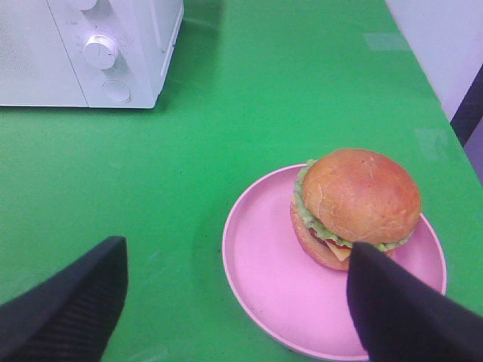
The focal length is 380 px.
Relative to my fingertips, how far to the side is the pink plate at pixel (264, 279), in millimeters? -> From here, 26 mm to the right.
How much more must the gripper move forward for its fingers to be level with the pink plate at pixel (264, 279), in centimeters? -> Still 20.3 cm.
